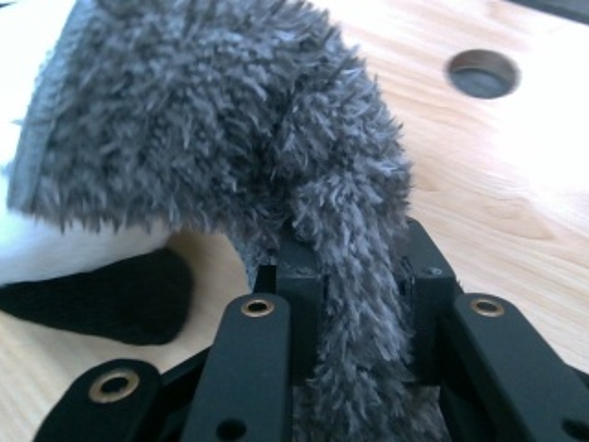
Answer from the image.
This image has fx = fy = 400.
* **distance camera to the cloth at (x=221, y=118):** 83 millimeters
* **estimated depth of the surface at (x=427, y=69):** 281 millimeters
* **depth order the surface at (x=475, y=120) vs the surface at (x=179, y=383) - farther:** The surface at (x=475, y=120)
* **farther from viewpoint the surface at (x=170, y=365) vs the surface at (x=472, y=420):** The surface at (x=170, y=365)
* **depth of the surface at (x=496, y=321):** 66 millimeters
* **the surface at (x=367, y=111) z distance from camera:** 83 millimeters
